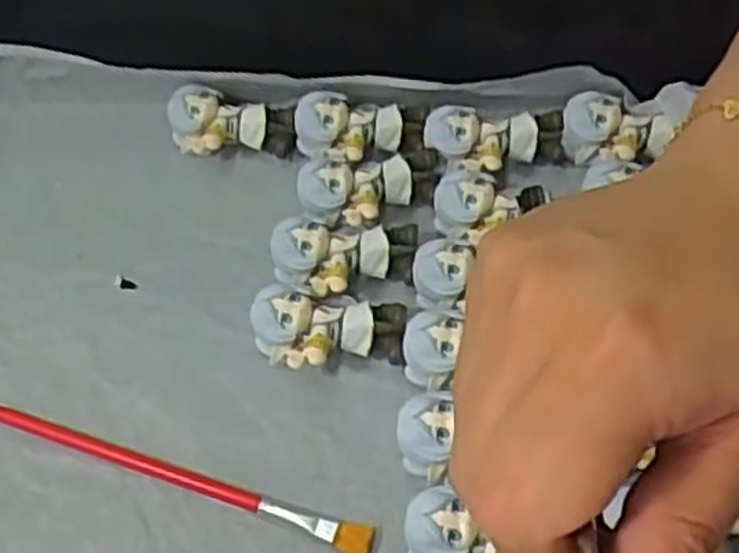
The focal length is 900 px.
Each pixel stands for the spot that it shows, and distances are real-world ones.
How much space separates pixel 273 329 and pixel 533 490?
216mm

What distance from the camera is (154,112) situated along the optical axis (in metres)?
0.453

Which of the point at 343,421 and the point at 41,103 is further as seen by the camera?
the point at 41,103

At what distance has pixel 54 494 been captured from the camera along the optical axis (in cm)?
35.5

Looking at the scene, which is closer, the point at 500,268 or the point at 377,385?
the point at 500,268

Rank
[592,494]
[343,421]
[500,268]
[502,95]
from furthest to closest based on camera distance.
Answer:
[502,95]
[343,421]
[500,268]
[592,494]

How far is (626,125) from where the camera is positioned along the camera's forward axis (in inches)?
15.84

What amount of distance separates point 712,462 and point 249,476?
8.58 inches

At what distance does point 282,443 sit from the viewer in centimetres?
36.1

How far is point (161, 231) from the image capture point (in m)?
0.419

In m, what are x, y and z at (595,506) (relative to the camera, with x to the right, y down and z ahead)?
(0.039, 0.040, 0.158)

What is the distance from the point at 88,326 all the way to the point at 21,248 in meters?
0.057

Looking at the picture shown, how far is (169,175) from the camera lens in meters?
0.437

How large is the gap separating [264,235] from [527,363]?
0.844 ft

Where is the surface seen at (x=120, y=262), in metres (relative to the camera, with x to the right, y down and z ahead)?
(-0.115, -0.007, 0.412)

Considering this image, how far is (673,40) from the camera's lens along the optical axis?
1.353ft

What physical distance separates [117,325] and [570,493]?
27.6 centimetres

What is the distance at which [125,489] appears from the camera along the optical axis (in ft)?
1.163

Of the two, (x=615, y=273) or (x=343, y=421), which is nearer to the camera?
(x=615, y=273)

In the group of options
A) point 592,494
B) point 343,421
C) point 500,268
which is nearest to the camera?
point 592,494

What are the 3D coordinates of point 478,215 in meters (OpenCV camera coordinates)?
(0.047, -0.026, 0.388)

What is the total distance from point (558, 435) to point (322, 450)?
210 mm

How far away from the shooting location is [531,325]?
17.0cm
